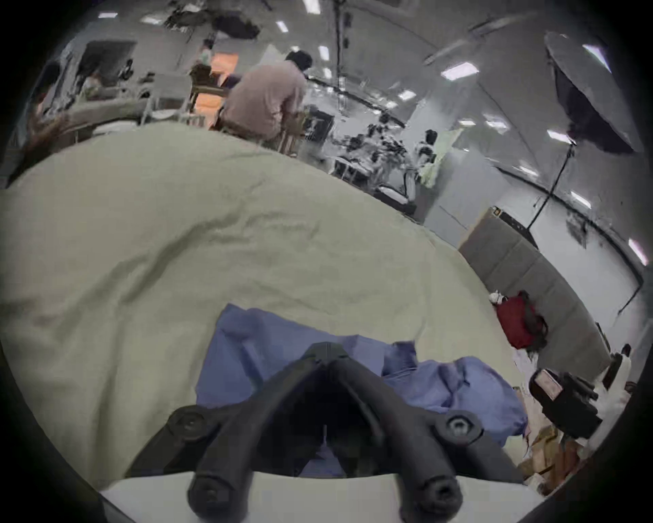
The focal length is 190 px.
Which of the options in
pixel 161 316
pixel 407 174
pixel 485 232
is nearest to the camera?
pixel 161 316

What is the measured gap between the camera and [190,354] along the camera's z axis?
0.12 m

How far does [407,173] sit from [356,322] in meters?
3.04

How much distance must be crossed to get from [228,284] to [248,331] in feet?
0.22

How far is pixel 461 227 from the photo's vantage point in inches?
110.82

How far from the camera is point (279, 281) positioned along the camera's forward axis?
0.24 metres

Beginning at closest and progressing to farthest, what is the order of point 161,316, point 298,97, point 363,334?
point 161,316
point 363,334
point 298,97

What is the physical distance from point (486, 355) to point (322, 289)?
458mm

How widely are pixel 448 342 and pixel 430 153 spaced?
2.89m

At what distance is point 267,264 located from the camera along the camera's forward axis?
0.25 meters

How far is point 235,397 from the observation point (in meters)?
0.11

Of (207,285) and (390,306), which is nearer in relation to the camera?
(207,285)

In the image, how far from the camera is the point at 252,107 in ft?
2.97

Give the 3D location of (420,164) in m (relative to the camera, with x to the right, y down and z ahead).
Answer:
(1.362, -1.416, 2.392)

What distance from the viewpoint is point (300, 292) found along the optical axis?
9.53 inches

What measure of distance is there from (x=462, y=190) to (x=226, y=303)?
346.2 centimetres

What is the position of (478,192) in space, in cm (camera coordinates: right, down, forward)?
(250.0, -115.3, 242.5)

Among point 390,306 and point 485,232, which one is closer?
point 390,306

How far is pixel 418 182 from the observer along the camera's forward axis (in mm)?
2708

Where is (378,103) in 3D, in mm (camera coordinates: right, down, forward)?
(1915, -5932, 5496)

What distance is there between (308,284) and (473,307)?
57.6 centimetres

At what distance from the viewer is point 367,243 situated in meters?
0.45

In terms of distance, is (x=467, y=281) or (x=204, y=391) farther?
(x=467, y=281)
